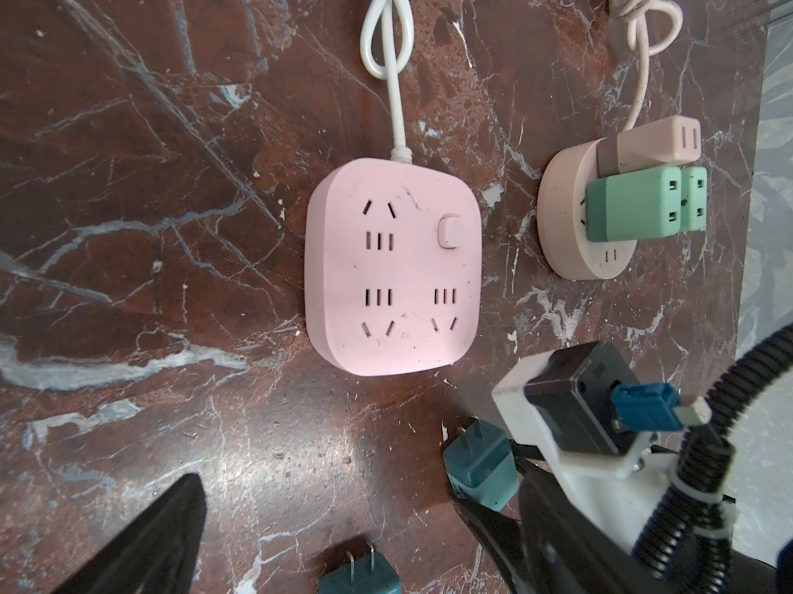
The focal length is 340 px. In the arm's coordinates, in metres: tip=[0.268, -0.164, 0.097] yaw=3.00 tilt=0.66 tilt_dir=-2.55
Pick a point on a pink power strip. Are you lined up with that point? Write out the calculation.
Pink power strip: at (392, 273)
Spot straight below the gripper: (270, 403)
Error right in the image ≈ 0.052 m
Error up in the image ≈ 0.061 m
Image right, in the arm's axes = (cos(yaw), sin(yaw)) = (cos(3.00), sin(3.00)) = (-0.990, 0.141)
Image up, in the arm's axes = (-sin(yaw), cos(yaw)) = (-0.141, -0.990)
Move = error right × image right + error up × image up = 0.052 × (-0.990, 0.141) + 0.061 × (-0.141, -0.990) = (-0.060, -0.053) m
Target = tip + move = (0.268, -0.164) + (-0.060, -0.053) = (0.208, -0.217) m
Length of the move = √((-0.060)² + (-0.053)²) = 0.080 m
Lined up (within 0.02 m)? 0.080 ≥ 0.02, so no
